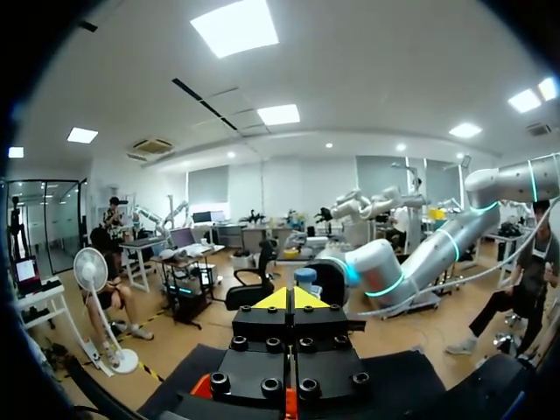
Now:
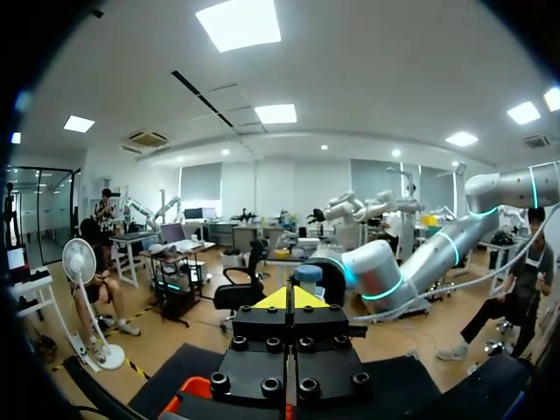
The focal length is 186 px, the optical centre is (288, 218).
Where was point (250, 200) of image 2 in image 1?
[258, 201]
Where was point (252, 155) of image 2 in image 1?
[258, 156]
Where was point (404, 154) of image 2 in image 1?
[409, 148]
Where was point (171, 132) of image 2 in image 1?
[175, 138]
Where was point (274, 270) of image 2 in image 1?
[284, 270]
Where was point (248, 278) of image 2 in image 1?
[258, 279]
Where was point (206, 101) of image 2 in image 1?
[208, 106]
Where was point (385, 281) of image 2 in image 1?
[386, 278]
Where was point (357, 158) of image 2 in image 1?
[362, 155]
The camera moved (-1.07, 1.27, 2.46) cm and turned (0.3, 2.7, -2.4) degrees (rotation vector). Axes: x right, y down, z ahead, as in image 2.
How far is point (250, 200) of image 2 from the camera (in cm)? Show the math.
Match in image 1: (258, 201)
Lens distortion: small
Without the rotation = (258, 201) rotated by (-0.3, -2.7, 2.4) degrees = (250, 200)
Parallax in x = 250 - 250 = 0 px, too small to triangulate
Estimated depth: about 484.6 cm
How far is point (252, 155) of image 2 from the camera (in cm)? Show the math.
Match in image 1: (258, 156)
Lens distortion: small
Without the rotation = (258, 156) rotated by (-0.3, -2.7, 2.4) degrees = (252, 155)
Parallax in x = 252 - 252 = 0 px, too small to triangulate
Estimated depth: about 449.4 cm
